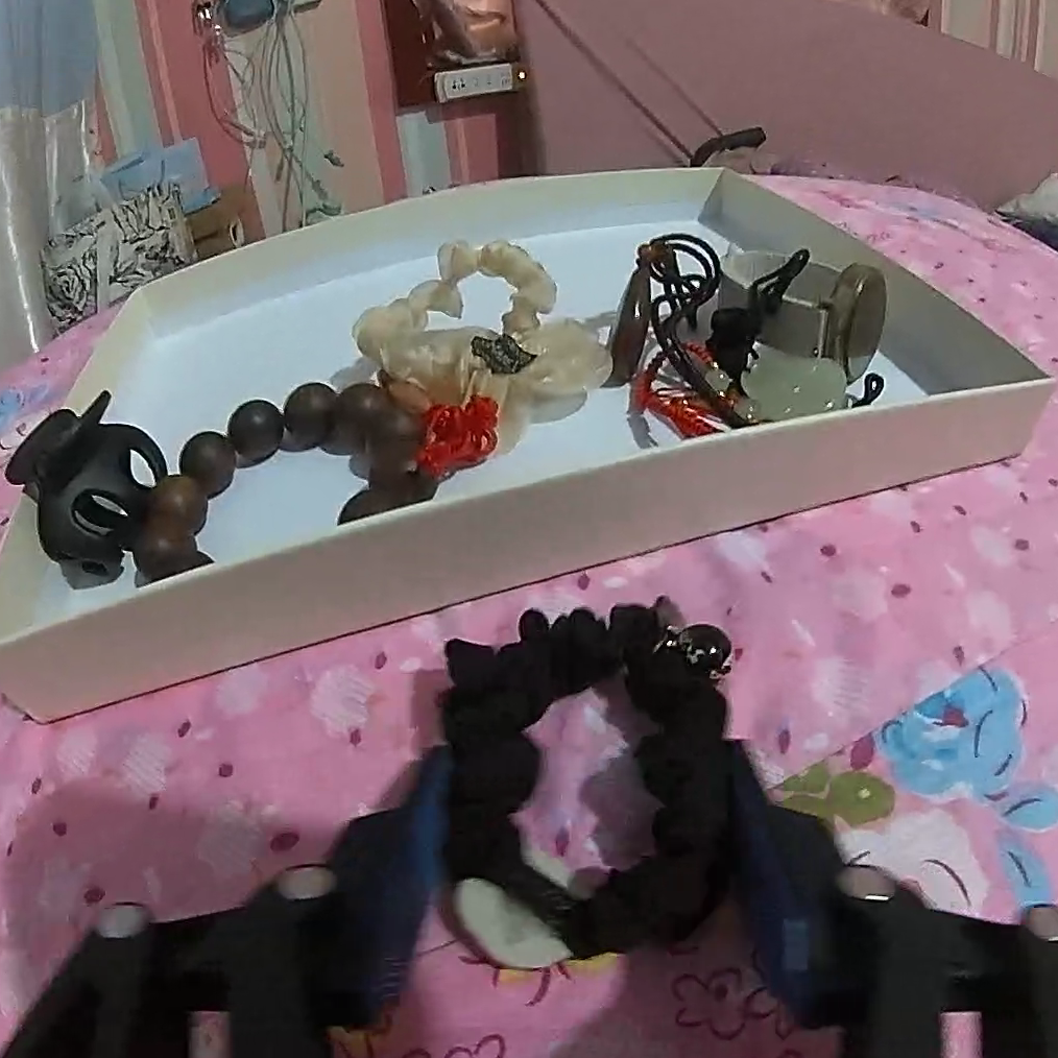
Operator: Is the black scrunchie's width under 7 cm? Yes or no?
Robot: Yes
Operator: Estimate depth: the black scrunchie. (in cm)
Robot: 11.9 cm
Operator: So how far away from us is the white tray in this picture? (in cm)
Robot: 26.1 cm
